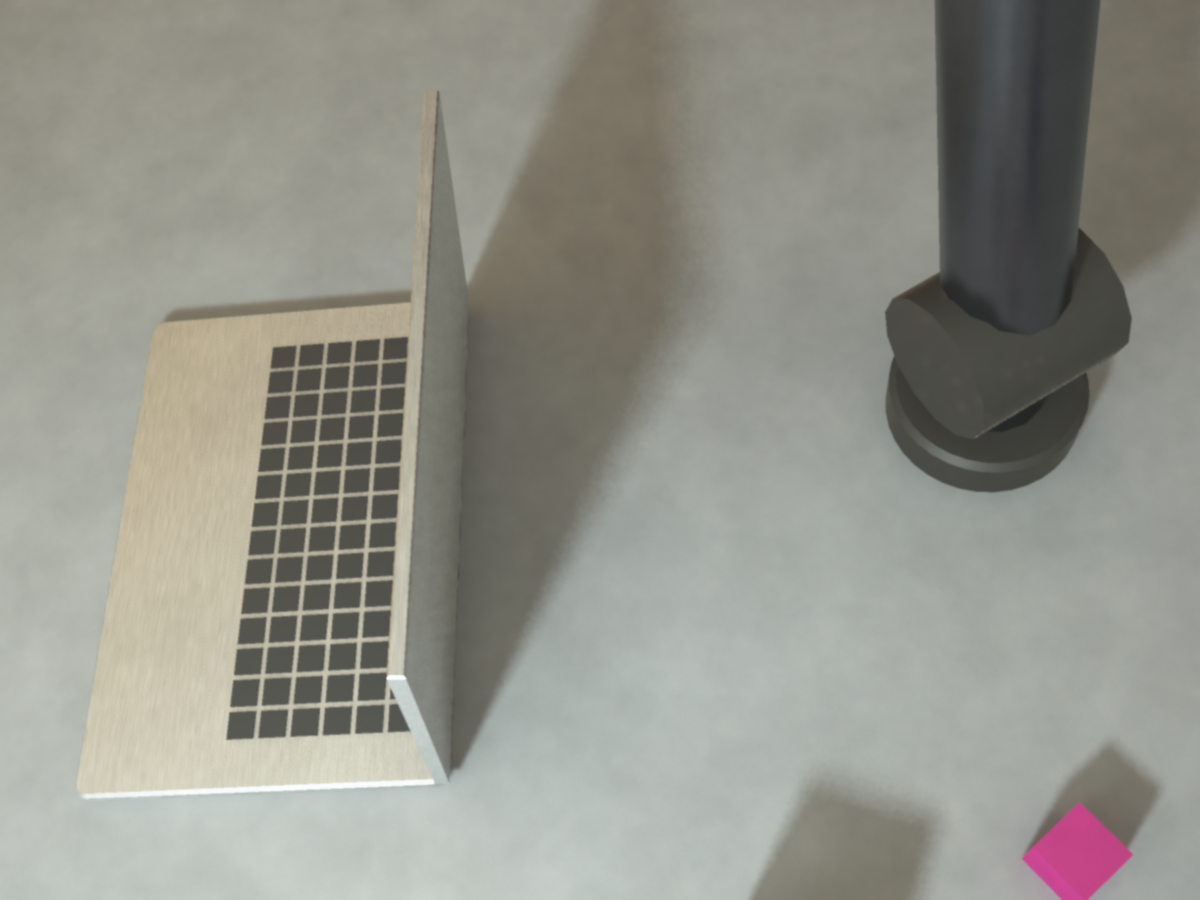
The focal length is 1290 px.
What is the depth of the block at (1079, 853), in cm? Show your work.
Real size: about 4.1 cm
Opposite edges: (1048, 885), (1105, 828)
Apparent size = sqrt((1105 - 1048)^2 + (885 - 828)^2) = 81 px
Depth = focal length * real size / apparent size = 1290 * 4.1 / 81 = 65.3 cm
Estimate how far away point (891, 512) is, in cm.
76.5
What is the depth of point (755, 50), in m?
0.94
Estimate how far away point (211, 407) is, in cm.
84.4
